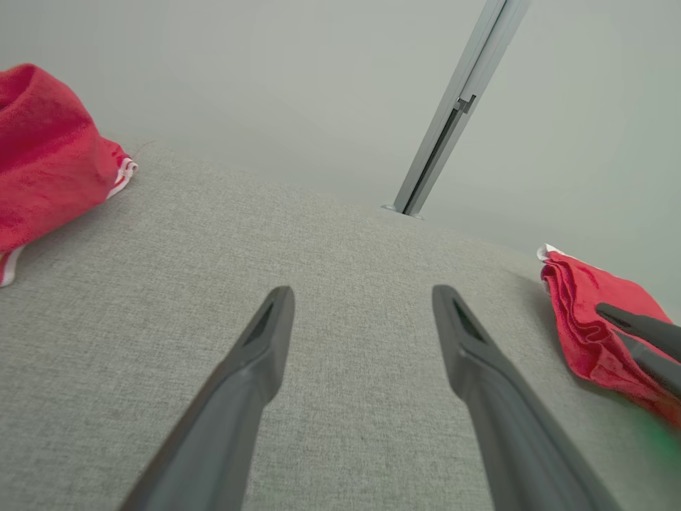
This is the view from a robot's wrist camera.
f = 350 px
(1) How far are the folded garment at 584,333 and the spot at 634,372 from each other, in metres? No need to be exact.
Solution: About 0.04 m.
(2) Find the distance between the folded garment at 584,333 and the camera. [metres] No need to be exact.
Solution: About 0.26 m.
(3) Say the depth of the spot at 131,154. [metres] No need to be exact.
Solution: About 0.34 m.
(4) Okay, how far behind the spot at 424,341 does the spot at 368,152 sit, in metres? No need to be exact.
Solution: About 0.47 m.
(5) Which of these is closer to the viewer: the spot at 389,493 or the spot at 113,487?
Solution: The spot at 113,487.
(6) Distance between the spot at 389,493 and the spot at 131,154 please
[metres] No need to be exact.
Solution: About 0.35 m.
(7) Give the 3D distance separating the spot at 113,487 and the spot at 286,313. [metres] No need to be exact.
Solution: About 0.10 m.
